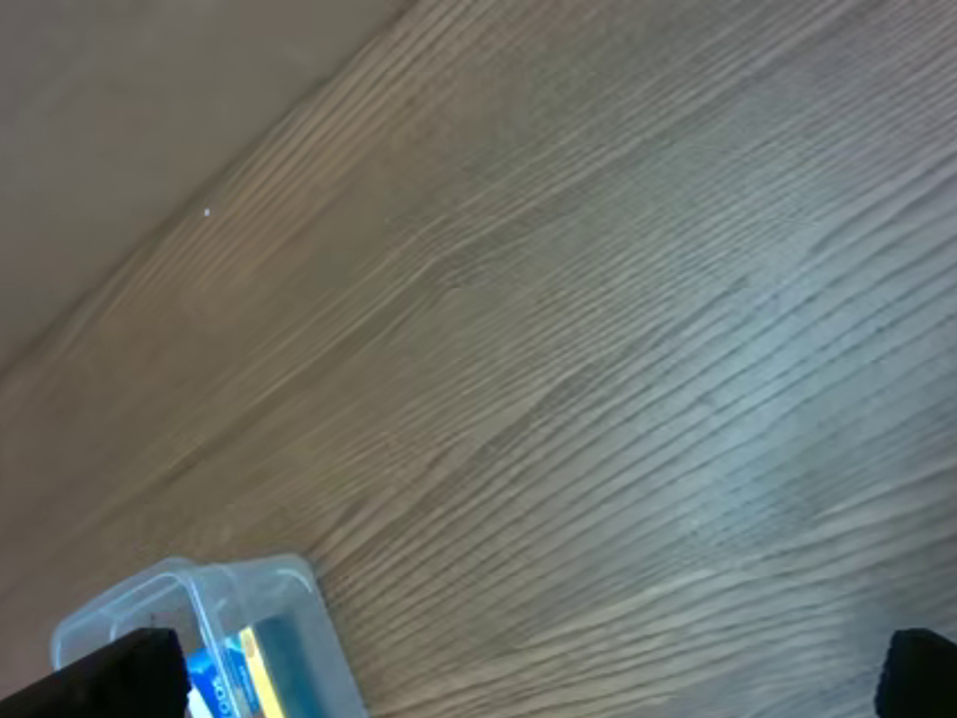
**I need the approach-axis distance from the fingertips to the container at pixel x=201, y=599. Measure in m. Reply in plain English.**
Projected onto the approach axis, the distance from the fingertips to the container at pixel x=201, y=599 comes to 0.228m.

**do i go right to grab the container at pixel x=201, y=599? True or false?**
False.

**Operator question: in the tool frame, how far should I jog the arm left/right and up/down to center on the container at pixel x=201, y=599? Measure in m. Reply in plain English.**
In gripper coordinates, pointing the fingers straight at the container at pixel x=201, y=599 calls for a shift of 0.168m to the left and 0.179m down.

